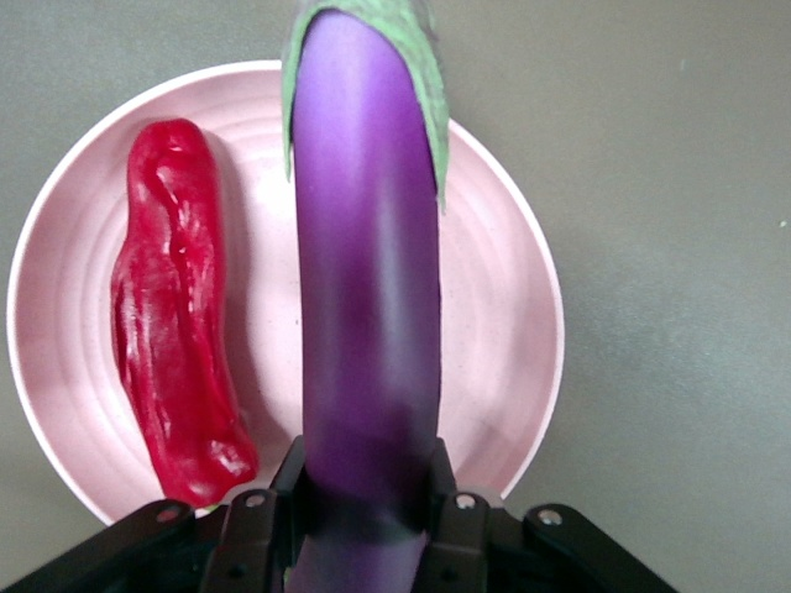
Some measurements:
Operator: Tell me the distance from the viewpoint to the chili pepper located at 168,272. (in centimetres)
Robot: It's about 15.6 centimetres away.
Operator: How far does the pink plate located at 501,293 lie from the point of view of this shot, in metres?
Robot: Roughly 0.186 metres from the viewpoint.
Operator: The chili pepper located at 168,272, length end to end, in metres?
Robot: That's around 0.131 metres.
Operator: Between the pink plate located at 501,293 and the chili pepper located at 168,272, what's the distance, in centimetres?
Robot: The distance is about 11.9 centimetres.
